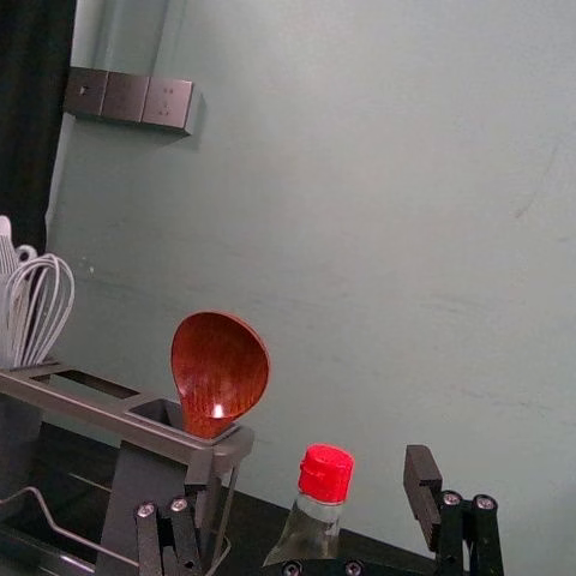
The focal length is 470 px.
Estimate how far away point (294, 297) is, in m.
0.851
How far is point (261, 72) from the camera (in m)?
0.861
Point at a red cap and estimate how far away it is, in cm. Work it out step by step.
Pixel: (328, 465)
Opposite edges: (318, 501), (332, 445)
Apparent size = sqrt((332 - 318)**2 + (501 - 445)**2) = 58 px
Actual size ~ 3.2 cm
Depth = focal length * actual size / apparent size = 470 * 3.2 / 58 = 25.9 cm
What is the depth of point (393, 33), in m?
0.805
